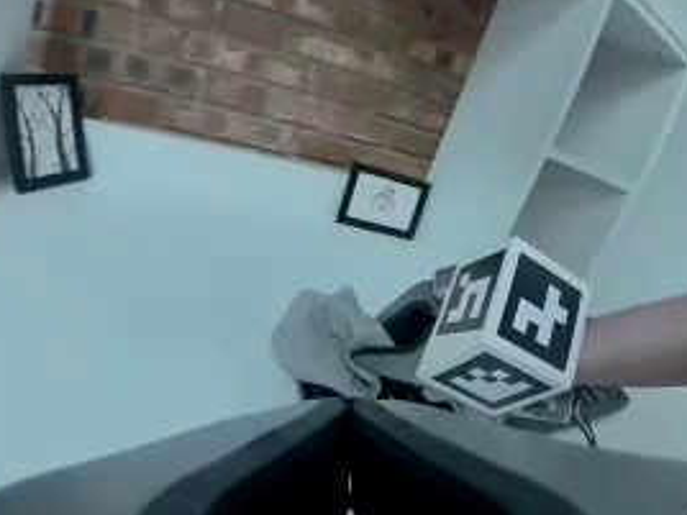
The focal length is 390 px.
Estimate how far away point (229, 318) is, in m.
0.373
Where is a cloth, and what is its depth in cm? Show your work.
Location: (319, 339)
Edge pixels: (319, 382), (350, 289)
Apparent size = sqrt((350 - 319)**2 + (382 - 289)**2) = 98 px
True size ~ 8.7 cm
Depth = focal length * true size / apparent size = 390 * 8.7 / 98 = 34.6 cm
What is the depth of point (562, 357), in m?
0.189
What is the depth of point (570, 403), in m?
0.263
